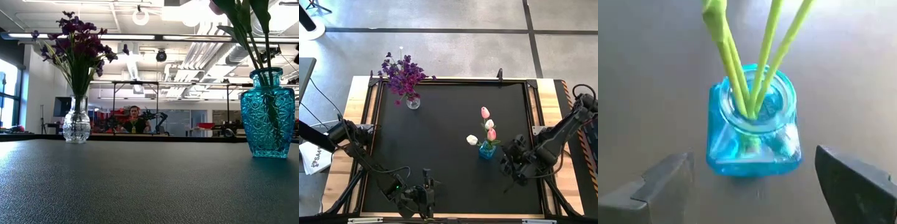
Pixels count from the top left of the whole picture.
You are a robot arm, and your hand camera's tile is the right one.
> Alignment to the blue vase near (x=753, y=125), two components please: lateral and vertical. In centimetres, please. Use a full sentence.
For a straight-on approach to the blue vase near (x=753, y=125), shift the end effector 0.2 cm to the left and 0.1 cm up.
> If we only count the gripper's forward direction, how far is the blue vase near (x=753, y=125) from the fingertips (centimetres)? Use a full sentence.
The approach-axis offset between the TCP and the blue vase near (x=753, y=125) is 3.3 cm.
